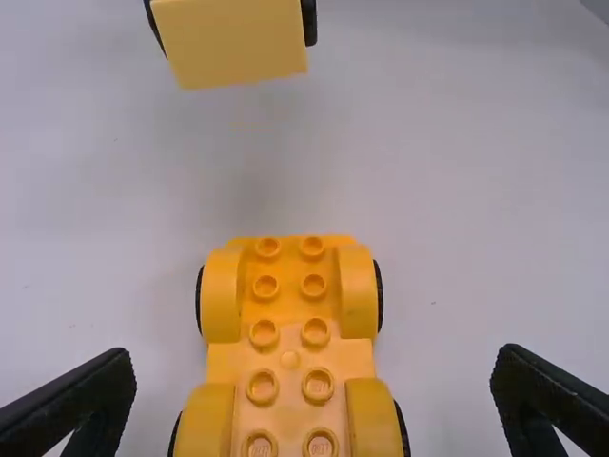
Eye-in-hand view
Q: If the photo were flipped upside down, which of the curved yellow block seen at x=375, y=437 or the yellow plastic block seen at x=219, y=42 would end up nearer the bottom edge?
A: the yellow plastic block
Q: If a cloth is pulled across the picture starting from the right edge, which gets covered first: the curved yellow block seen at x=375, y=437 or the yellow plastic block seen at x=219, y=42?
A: the curved yellow block
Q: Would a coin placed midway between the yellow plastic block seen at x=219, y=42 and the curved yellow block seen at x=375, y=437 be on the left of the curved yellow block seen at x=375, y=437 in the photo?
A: yes
